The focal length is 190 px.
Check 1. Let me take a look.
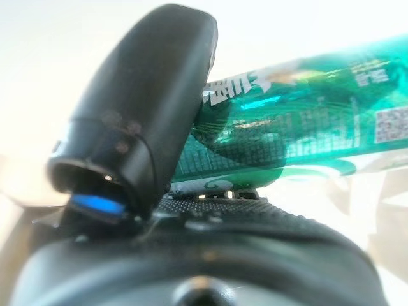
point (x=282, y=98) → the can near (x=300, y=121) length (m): 0.01
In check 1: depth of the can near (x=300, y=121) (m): 0.07
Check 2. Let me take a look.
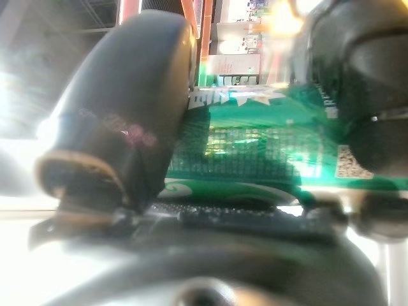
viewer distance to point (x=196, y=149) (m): 0.07
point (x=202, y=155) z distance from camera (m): 0.07
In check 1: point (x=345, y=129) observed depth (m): 0.07
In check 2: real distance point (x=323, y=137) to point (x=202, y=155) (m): 0.04
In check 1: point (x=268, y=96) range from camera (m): 0.08
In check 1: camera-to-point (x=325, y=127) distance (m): 0.07
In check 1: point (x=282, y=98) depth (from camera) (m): 0.07
